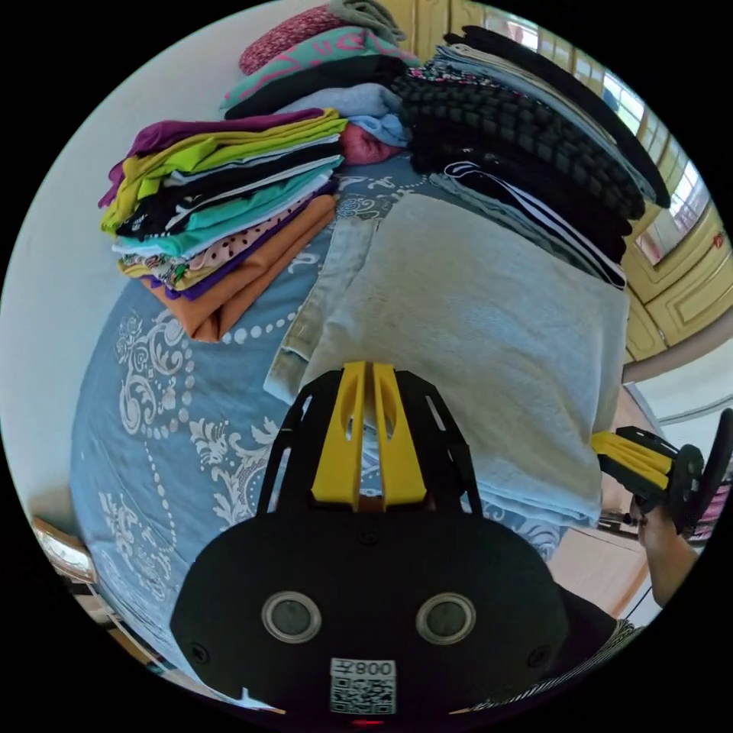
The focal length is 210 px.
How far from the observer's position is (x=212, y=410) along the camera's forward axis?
27.8 cm

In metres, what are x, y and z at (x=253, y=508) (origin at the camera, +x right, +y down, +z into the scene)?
(-0.168, 0.193, 0.241)

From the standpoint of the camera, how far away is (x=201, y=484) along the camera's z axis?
24.7 cm

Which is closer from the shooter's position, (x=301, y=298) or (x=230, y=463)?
(x=230, y=463)

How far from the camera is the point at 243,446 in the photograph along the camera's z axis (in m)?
0.264

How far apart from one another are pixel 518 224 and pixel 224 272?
59.2cm

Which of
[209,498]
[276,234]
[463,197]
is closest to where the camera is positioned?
[209,498]

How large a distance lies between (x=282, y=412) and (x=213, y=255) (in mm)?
244

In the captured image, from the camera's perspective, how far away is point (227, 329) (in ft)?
0.971

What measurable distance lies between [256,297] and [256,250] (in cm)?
7.9

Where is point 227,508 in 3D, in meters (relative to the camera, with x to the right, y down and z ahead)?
(-0.213, 0.203, 0.237)

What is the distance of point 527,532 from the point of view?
21.3 cm

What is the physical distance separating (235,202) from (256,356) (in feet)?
0.755

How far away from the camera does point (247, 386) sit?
0.942 ft

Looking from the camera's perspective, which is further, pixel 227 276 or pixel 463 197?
pixel 463 197

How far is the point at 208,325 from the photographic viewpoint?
0.266 m

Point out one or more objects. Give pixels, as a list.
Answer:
- bedspread (153, 427)

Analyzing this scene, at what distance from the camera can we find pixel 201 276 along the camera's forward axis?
23.1 centimetres
